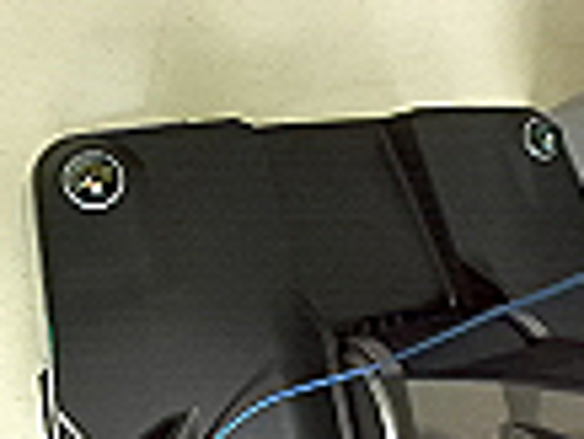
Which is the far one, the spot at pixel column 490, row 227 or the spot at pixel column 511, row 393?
The spot at pixel column 490, row 227
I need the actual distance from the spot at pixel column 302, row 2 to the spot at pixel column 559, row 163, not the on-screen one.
54.1 cm
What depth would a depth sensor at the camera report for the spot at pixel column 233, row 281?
44.9 cm
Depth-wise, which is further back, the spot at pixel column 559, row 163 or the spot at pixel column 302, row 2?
The spot at pixel column 302, row 2
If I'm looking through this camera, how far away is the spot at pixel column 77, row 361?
39.9 cm
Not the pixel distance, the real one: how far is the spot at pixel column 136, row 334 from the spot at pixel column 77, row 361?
5.2 cm
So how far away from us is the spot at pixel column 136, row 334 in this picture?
41.7 cm
